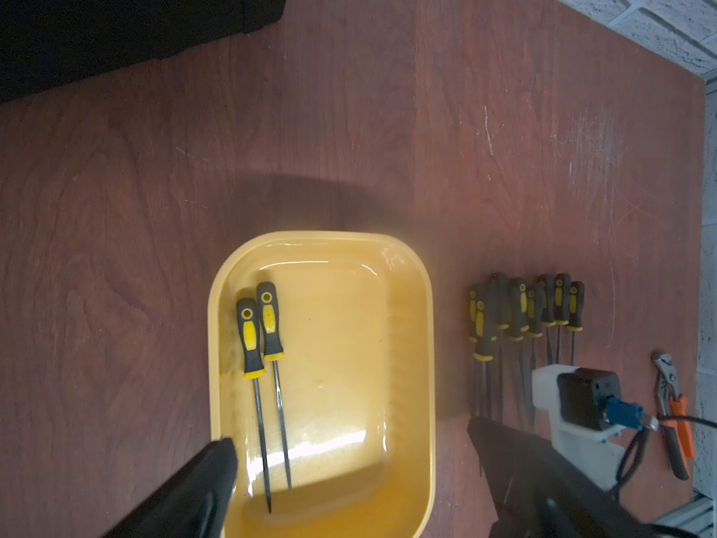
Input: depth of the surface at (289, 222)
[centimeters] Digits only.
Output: 27.5
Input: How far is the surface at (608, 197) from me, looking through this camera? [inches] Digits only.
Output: 16.4
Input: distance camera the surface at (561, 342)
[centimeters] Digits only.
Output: 37.9
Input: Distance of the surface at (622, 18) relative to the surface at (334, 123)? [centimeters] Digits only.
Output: 49.0
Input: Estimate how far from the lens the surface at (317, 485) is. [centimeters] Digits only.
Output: 27.6
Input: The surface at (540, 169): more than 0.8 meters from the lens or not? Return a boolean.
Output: false
